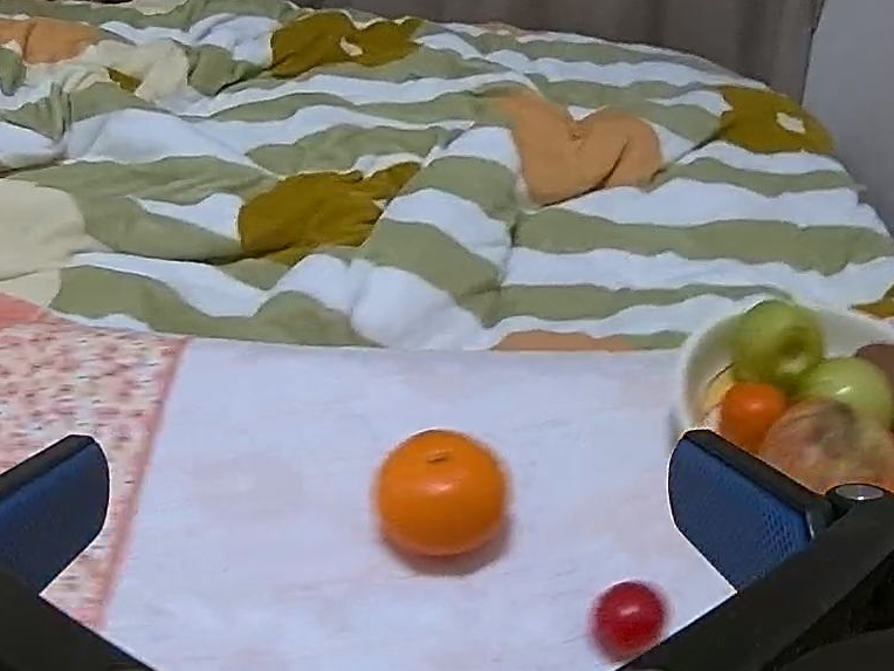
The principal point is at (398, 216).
<question>If the camera's axes are x right, y down, z forward, what are the coordinates of the green apple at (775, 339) relative to the camera, in m?</question>
<answer>(0.204, 0.050, 0.430)</answer>
